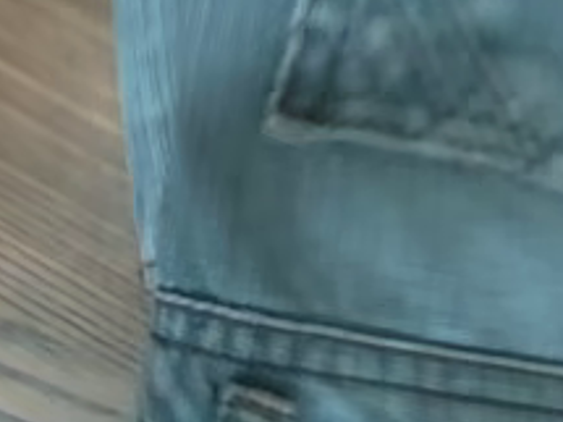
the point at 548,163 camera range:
21.3 centimetres
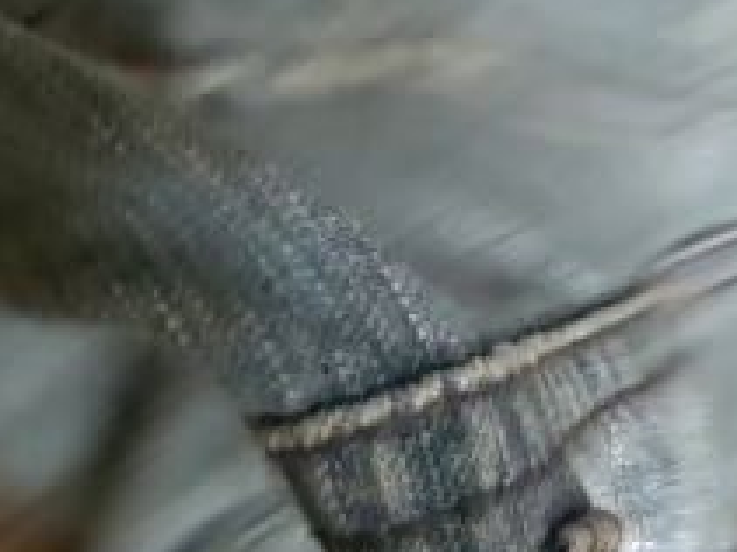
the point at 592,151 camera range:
19.0 centimetres
